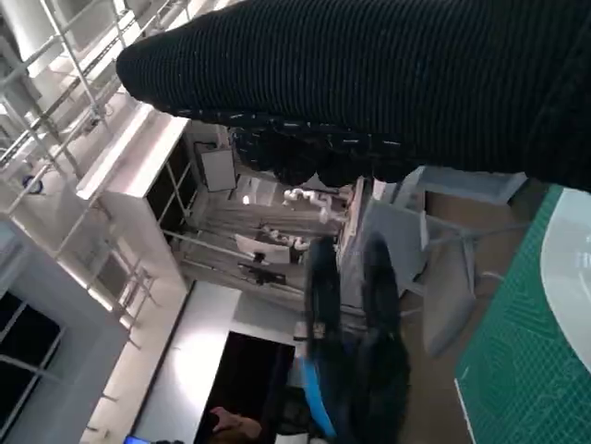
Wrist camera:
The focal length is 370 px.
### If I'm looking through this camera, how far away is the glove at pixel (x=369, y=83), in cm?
Approximately 7.2 cm.

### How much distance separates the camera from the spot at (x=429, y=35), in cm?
Approximately 6.6 cm.

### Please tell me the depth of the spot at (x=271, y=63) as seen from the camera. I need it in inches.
Approximately 3.1 in.

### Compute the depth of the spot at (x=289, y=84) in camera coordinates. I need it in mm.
Approximately 78 mm.

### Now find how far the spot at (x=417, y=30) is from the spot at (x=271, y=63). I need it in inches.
Approximately 1.2 in.

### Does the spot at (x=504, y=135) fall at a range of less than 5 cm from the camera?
Nope.

